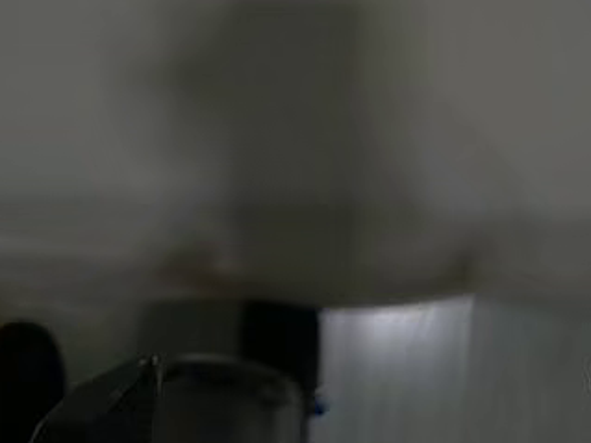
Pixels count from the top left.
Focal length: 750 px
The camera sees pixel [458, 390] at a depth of 62.2 centimetres.
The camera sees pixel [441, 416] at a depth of 62.2 centimetres.
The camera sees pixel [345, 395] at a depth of 62.9 centimetres.
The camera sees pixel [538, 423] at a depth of 61.7 centimetres.
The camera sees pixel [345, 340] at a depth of 63.4 centimetres.
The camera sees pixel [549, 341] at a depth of 61.6 centimetres.
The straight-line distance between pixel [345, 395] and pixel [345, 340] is 4.7 centimetres.
